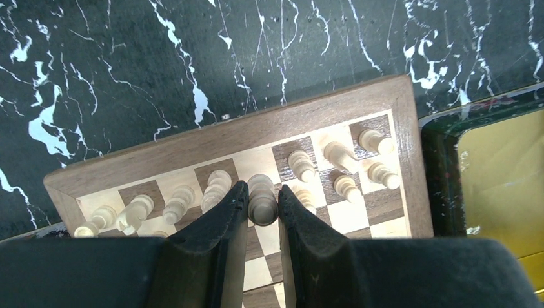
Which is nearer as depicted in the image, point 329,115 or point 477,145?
point 329,115

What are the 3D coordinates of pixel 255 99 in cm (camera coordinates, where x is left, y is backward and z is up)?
(1.4, -22.6, 4.4)

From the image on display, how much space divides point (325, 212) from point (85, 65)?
22.0cm

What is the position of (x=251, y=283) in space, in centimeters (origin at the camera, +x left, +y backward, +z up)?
(1.7, -23.9, -11.1)

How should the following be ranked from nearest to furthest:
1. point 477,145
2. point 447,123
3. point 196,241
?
point 196,241 < point 447,123 < point 477,145

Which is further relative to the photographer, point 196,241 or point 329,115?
point 329,115

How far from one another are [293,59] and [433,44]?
11.4 cm

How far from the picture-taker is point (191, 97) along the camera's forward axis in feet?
0.728

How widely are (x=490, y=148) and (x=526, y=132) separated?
0.113 feet

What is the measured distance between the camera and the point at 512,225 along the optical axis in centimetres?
27.1

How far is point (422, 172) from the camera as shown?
0.740ft

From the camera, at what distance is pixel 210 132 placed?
20.5cm

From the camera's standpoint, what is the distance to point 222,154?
21.0 centimetres

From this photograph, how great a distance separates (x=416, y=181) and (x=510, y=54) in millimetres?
132

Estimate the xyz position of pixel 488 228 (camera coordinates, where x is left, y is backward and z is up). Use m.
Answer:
(-0.209, -0.269, -0.072)

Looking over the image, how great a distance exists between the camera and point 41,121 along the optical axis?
0.712 feet

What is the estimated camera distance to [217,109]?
226 mm

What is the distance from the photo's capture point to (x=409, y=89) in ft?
0.686

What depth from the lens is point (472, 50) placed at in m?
0.230

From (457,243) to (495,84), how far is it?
274mm

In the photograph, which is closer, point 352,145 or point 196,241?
point 196,241

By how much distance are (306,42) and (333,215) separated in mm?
140

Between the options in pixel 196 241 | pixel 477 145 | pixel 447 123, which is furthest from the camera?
pixel 477 145
